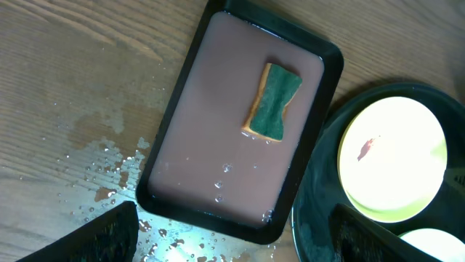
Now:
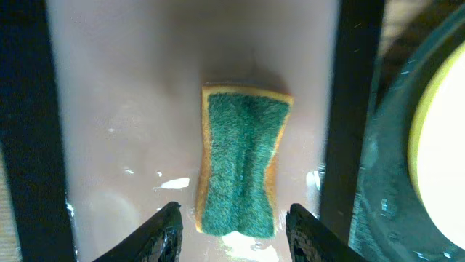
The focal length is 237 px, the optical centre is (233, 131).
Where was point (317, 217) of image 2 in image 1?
[289, 167]
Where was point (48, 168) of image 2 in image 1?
[175, 90]
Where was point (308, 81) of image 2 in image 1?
[303, 97]
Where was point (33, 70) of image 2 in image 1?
[193, 45]
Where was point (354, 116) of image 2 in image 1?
[319, 116]
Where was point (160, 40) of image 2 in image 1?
[247, 55]
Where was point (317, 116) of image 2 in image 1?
[303, 114]
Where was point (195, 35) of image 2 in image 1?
[262, 58]
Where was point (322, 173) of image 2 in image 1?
[298, 144]
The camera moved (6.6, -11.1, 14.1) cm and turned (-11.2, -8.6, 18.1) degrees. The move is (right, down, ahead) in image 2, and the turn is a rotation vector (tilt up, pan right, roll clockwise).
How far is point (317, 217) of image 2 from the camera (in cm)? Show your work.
In image 1: (289, 167)
Lens distortion: small
Without the rotation = (289, 167) rotated by (11.2, 8.6, -18.1) degrees = (329, 96)
Disparity in y = 96 − 217 = -121 px
Pixels from centre = 96 − 131 = -35 px
Depth = (focal length × move down − pixels from centre × move ahead) ÷ disparity = (237 × (-11.1) − (-35) × 14.1) ÷ (-121) = (-2630.7 − (-493.5)) ÷ (-121) = -2137.2 ÷ (-121) = 17.7 cm
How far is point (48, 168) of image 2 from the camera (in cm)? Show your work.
In image 1: (175, 90)
Lens distortion: small
Without the rotation = (175, 90) rotated by (11.2, 8.6, -18.1) degrees = (192, 58)
Disparity in x = 192 − 48 = 144 px
Pixels from centre = 192 − 233 = -41 px
Depth = (focal length × move right − pixels from centre × move ahead) ÷ disparity = (237 × 6.6 − (-41) × 14.1) ÷ 144 = (1564.2 − (-578.1)) ÷ 144 = 2142.3 ÷ 144 = 14.9 cm
